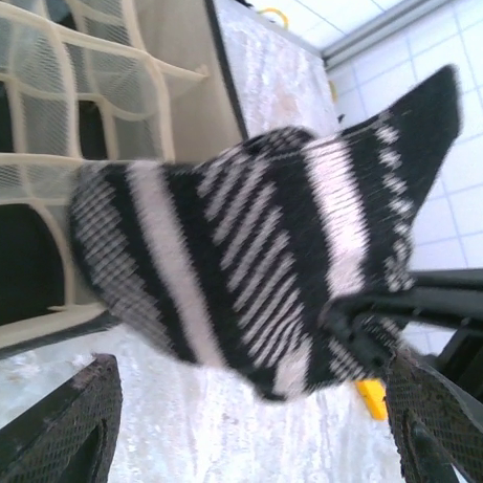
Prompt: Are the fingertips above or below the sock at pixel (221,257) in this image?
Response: The fingertips appear below the sock at pixel (221,257) in the image.

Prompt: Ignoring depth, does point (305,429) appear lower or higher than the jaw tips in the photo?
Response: Point (305,429) is lower in the photo.

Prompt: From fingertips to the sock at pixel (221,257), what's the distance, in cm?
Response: Estimated at 3.5 centimeters.

